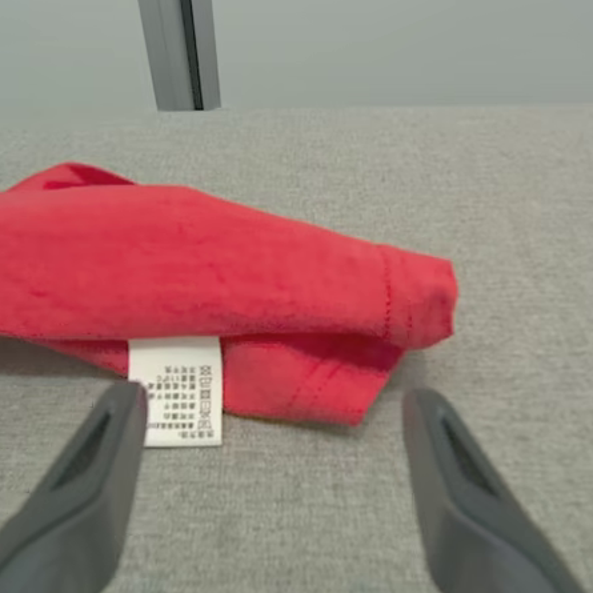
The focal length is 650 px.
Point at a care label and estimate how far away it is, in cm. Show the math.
Pixel: (177, 391)
Edges: (173, 337), (177, 448)
Size in the image = sqrt((177 - 173)**2 + (448 - 337)**2) = 111 px
Actual size ~ 3.1 cm
Depth = focal length * actual size / size in the image = 650 * 3.1 / 111 = 18.2 cm
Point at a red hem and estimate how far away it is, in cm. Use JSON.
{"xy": [312, 395], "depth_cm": 16.5}
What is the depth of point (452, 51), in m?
0.601
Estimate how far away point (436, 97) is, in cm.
62.9
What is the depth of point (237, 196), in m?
0.266
